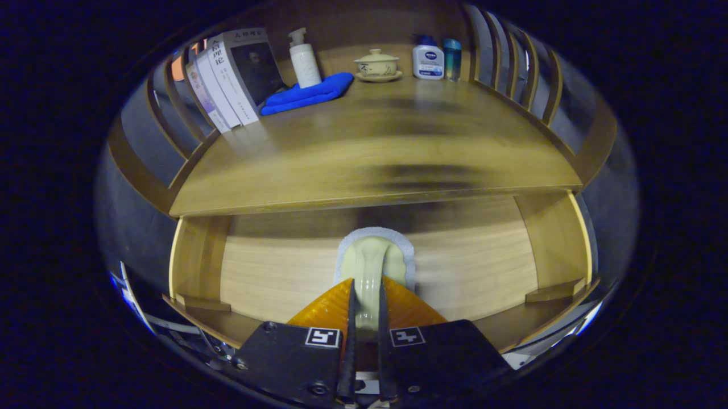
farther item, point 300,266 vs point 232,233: Point 232,233.
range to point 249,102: 191 millimetres.
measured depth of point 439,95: 206 millimetres.
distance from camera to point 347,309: 92 millimetres.
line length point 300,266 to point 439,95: 344 millimetres.
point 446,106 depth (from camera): 181 millimetres.
